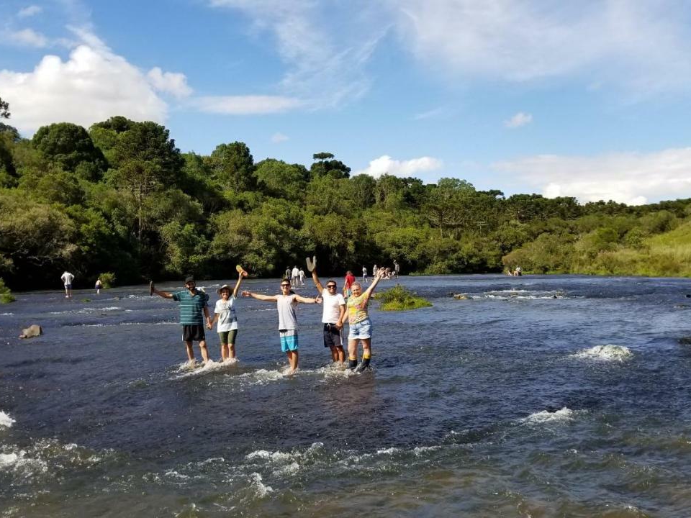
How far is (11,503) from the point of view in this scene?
744cm

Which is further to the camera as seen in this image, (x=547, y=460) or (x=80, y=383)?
(x=80, y=383)

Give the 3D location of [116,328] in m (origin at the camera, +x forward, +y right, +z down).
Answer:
(25.23, -9.78, 2.98)

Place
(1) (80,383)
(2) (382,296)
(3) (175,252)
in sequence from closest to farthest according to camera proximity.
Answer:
(1) (80,383) < (2) (382,296) < (3) (175,252)

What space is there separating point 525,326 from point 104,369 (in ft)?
52.8

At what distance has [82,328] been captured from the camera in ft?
83.3

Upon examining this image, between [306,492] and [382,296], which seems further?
[382,296]

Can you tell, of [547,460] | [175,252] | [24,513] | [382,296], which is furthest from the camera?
[175,252]

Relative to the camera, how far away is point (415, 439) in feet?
32.0

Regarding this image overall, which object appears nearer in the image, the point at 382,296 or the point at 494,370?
the point at 494,370

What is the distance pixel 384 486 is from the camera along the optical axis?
7792 mm

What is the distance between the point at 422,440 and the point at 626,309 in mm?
23976

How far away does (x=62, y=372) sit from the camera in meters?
15.8

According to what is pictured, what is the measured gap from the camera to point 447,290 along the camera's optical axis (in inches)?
1931

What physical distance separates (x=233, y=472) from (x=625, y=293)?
123 feet

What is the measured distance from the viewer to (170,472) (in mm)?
8459

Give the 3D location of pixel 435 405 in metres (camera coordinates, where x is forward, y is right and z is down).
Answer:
(11.91, 1.81, 2.94)

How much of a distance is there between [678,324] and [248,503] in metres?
21.6

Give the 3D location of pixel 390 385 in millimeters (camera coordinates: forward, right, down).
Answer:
(13718, 1038, 2922)

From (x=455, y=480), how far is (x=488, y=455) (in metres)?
1.17

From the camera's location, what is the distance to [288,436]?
9.96m

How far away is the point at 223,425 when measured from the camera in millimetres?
10689

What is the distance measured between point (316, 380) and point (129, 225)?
2695 inches
